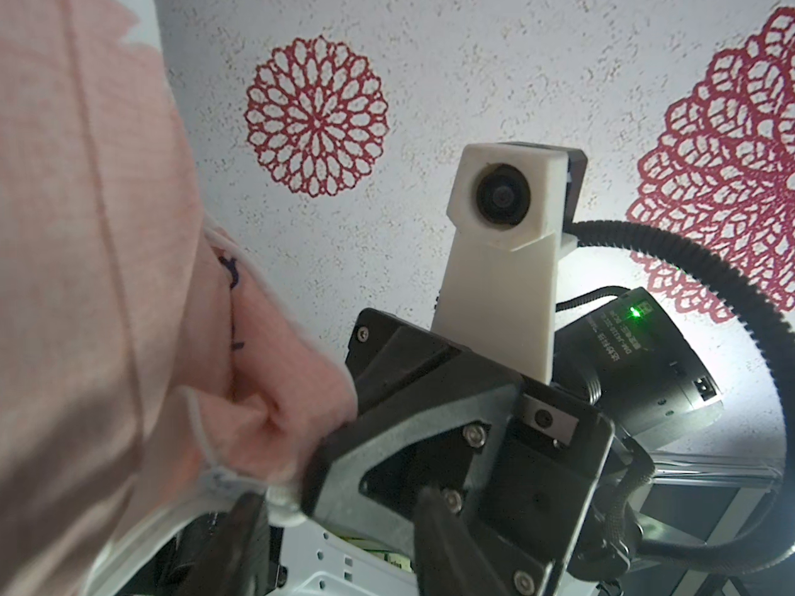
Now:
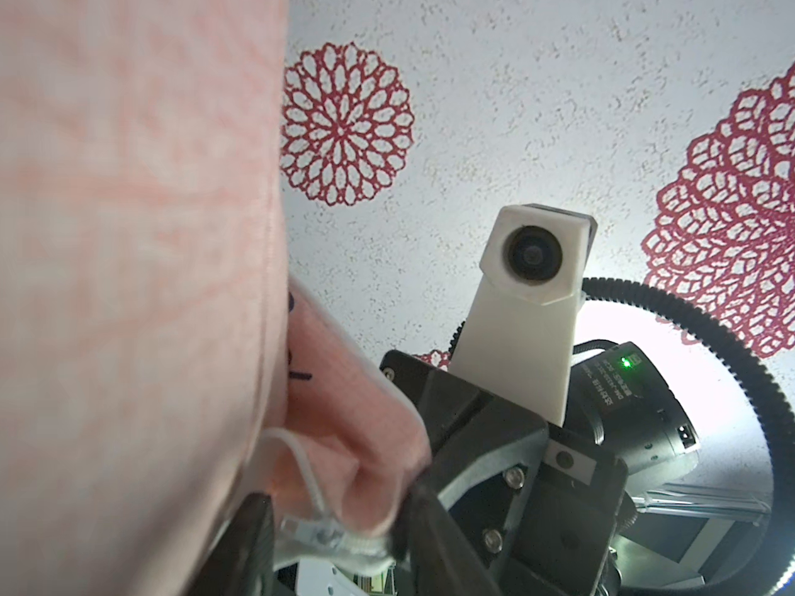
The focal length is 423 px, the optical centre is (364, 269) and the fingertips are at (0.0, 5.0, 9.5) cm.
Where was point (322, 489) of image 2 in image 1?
[210, 440]
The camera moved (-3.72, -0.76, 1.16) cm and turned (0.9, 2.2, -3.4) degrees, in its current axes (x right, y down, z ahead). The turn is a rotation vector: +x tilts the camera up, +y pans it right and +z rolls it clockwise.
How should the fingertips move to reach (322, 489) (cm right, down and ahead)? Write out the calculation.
Same point in image 1: (210, 440)
Lens distortion: small
Corrected for the turn = (210, 440) rotated by (-0.9, -2.2, 3.4) degrees = (180, 440)
Parallax in x = 180 − 322 = -142 px
Pixels from centre = 180 − 364 = -184 px
Depth = (focal length × move right − pixels from centre × move ahead) ÷ parallax = (423 × (-3.72) − (-184) × 1.16) ÷ (-142) = (-1573.56 − (-213.44)) ÷ (-142) = -1360.12 ÷ (-142) = 9.6 cm
Right of the camera ≈ -1.0 cm
Down from the camera ≈ 4.7 cm
From the fingertips = (right, down, depth) − fingertips = (-1.0, 4.7, 9.6) − (0.0, 5.0, 9.5) = (-1.0, -0.3, 0.1) cm
If I closed now, would that point be between the fingertips? yes
